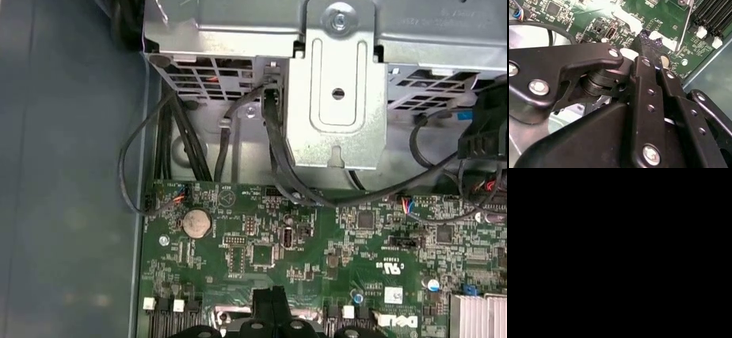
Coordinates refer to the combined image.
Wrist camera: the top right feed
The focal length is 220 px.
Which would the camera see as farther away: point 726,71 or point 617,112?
Point 726,71.
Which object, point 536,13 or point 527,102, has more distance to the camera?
Point 536,13.
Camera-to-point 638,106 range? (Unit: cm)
8.2 cm.
